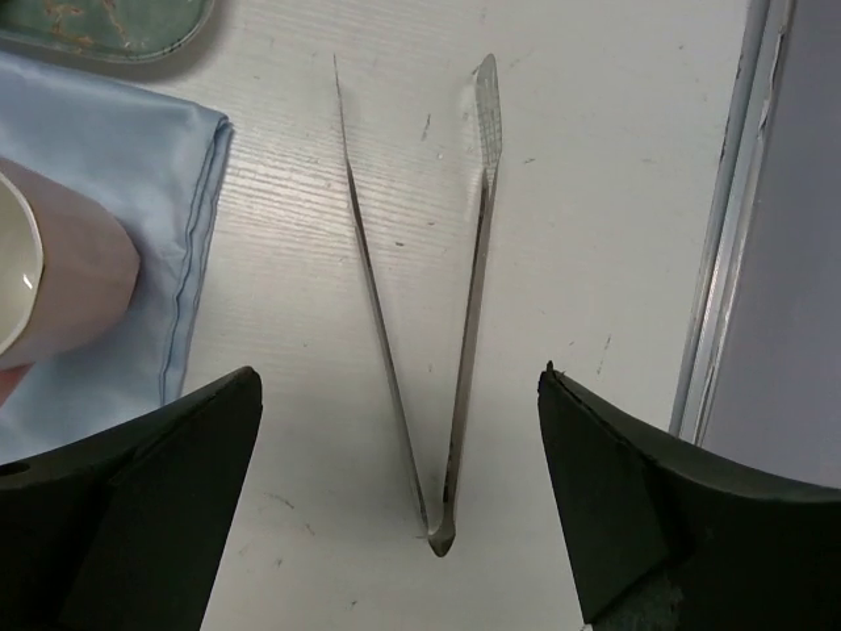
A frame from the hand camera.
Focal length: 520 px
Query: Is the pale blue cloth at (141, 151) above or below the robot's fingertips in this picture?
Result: above
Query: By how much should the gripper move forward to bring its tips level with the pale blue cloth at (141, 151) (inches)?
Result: about 6.1 in
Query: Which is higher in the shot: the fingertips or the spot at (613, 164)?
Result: the spot at (613, 164)
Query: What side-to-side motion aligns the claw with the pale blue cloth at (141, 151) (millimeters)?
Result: left 140 mm
